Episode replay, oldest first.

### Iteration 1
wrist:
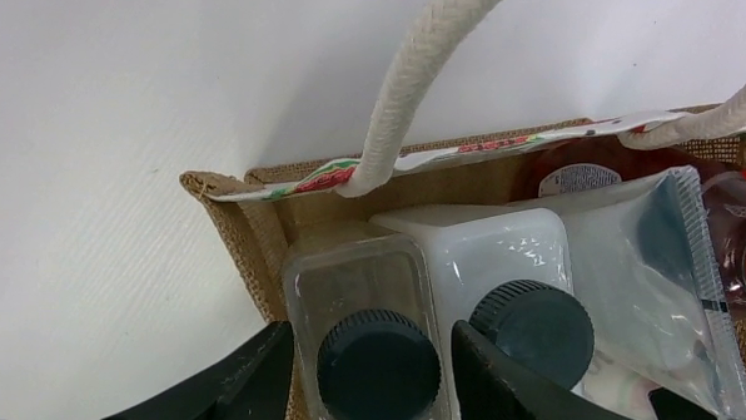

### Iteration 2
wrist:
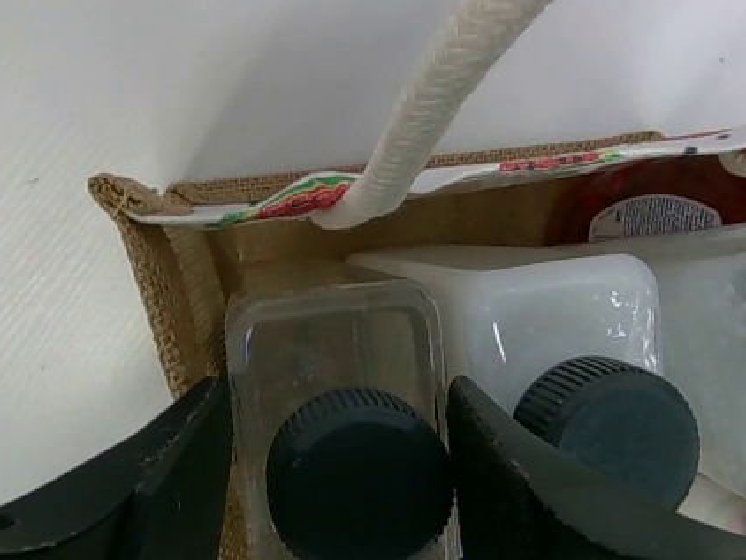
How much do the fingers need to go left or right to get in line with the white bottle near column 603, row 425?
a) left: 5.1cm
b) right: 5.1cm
b
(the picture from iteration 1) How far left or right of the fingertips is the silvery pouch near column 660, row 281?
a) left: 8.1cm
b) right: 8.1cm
b
